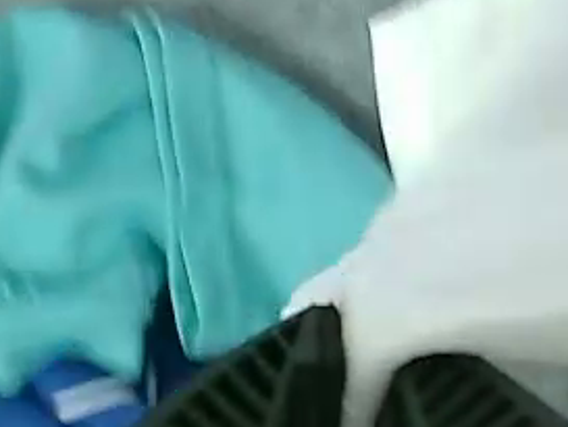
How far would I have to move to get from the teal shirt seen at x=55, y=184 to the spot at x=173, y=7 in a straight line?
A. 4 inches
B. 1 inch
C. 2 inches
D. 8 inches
A
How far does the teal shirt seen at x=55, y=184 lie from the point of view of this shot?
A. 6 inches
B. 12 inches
B
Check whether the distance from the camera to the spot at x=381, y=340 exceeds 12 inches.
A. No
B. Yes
A
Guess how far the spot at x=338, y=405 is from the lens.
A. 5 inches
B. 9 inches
A
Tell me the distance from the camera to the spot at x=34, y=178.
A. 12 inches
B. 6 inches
A
